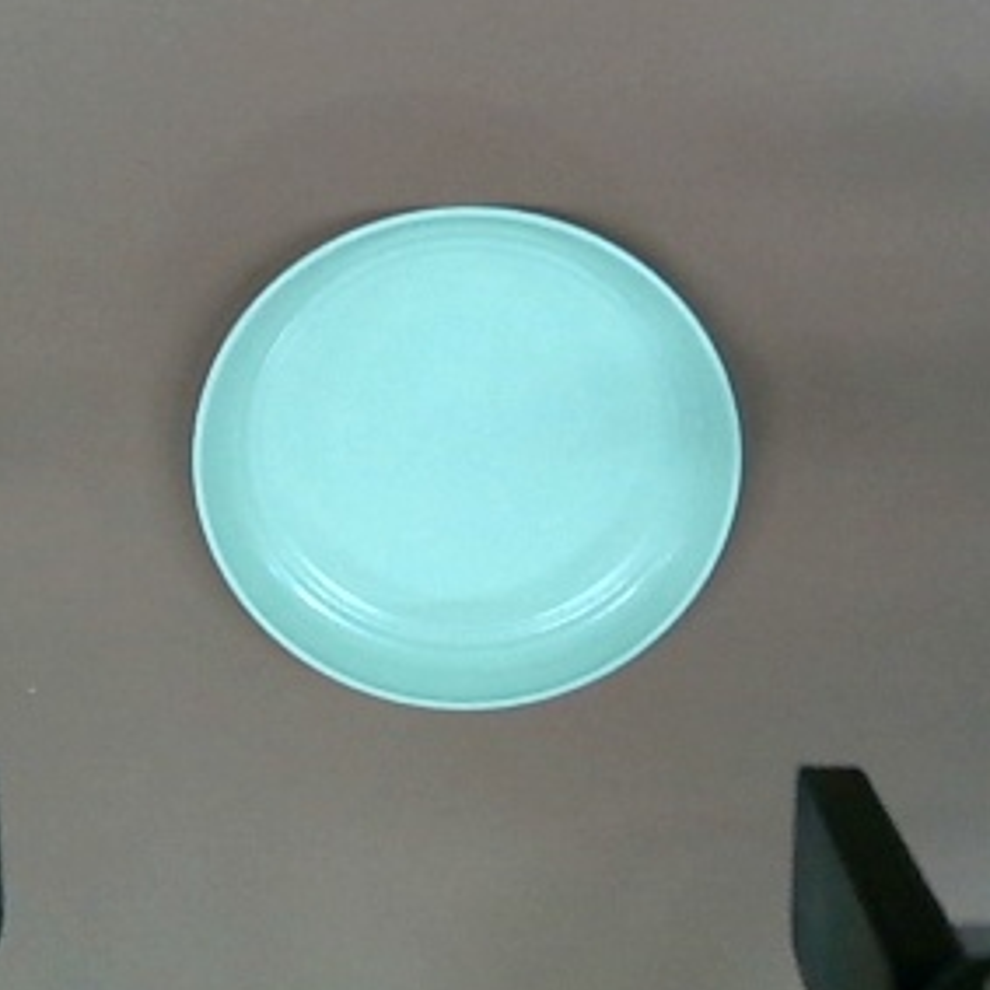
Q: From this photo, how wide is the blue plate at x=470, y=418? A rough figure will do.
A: ~20 centimeters
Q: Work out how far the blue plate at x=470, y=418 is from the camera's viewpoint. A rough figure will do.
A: ~51 centimeters
